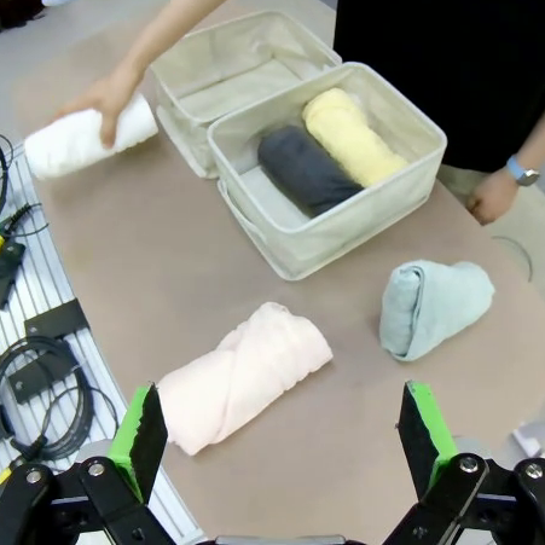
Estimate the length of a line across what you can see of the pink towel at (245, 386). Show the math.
Physical size ≈ 9.3 cm
Opposite edges: (217, 348), (262, 410)
Size in pixels = √((262 - 217)² + (410 - 348)²) = 77 px
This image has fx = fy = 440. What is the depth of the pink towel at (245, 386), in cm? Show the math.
Depth = focal length · physical size / size in pixels = 440 · 9.3 / 77 = 53.1 cm
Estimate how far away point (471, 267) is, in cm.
58.5
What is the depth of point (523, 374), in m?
0.564
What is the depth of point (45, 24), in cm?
245.1
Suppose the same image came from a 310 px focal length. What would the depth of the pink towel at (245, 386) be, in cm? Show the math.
Depth = focal length · physical size / size in pixels = 310 · 9.3 / 77 = 37.4 cm
